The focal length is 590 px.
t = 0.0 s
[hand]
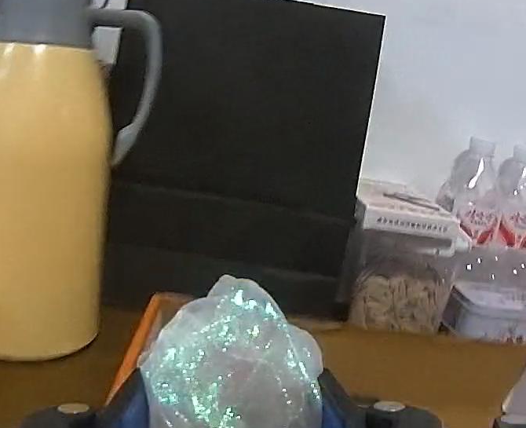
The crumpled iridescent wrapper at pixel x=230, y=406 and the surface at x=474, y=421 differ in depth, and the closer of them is the crumpled iridescent wrapper at pixel x=230, y=406.
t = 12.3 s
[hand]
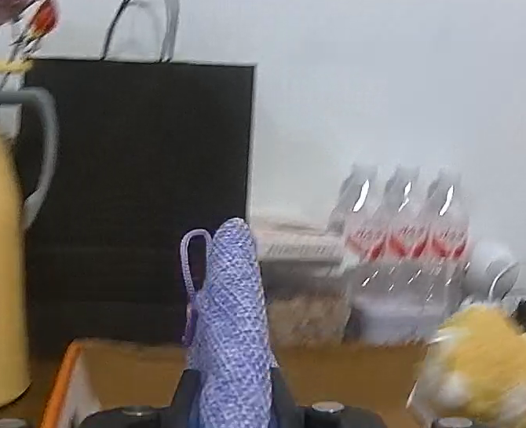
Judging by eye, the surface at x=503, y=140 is 81.5 centimeters from the camera.
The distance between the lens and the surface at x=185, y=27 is 70.6 centimeters.
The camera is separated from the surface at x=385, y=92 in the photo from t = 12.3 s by 76.8 centimeters.
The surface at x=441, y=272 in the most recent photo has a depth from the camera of 76.5 centimeters.
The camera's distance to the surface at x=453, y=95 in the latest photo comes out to 78.9 centimeters.
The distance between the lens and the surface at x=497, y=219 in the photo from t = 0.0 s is 66.1 centimeters.
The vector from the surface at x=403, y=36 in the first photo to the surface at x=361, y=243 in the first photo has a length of 25.5 centimeters.
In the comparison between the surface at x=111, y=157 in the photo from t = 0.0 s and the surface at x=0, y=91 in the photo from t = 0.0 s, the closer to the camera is the surface at x=0, y=91 in the photo from t = 0.0 s.
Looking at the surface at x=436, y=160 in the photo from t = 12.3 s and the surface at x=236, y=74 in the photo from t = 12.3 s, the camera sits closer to the surface at x=236, y=74 in the photo from t = 12.3 s.
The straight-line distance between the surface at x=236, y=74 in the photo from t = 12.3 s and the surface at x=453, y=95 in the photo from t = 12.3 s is 34.8 centimeters.
